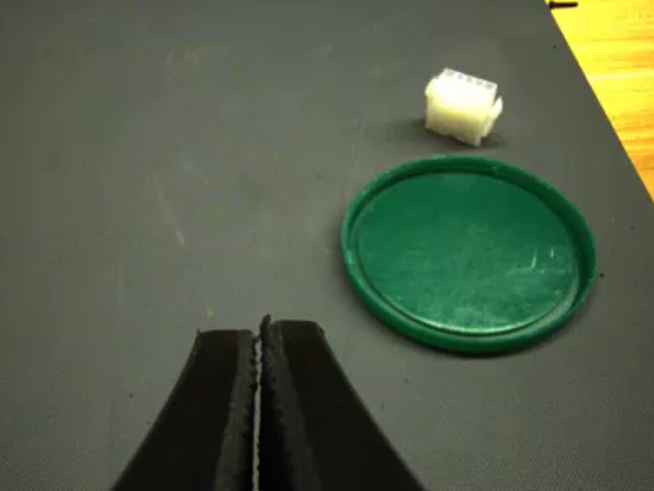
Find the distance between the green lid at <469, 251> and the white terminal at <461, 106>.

about 6.3cm

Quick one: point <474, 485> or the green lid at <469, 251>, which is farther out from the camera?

the green lid at <469, 251>

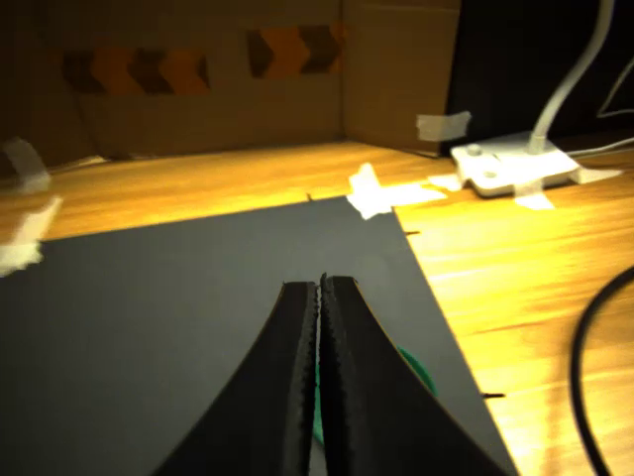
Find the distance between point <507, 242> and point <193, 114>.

about 27.8cm

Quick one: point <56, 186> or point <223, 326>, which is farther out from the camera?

point <56, 186>

